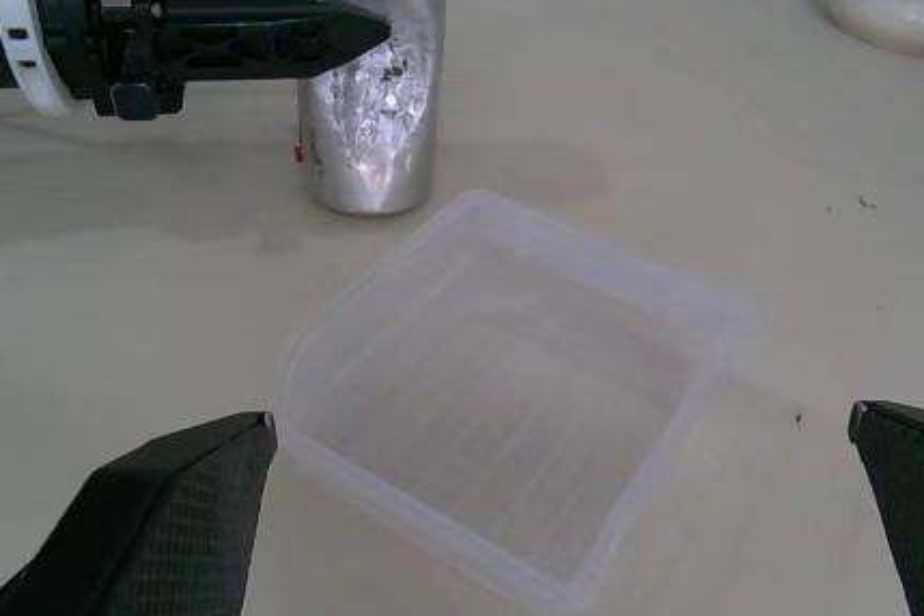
- how far away is the box from the jar
[centimetres]
- About 11.9 centimetres.
- Planning a pinch grasp on the box: how wide is it, in centimetres?
- Maybe 12.4 centimetres.
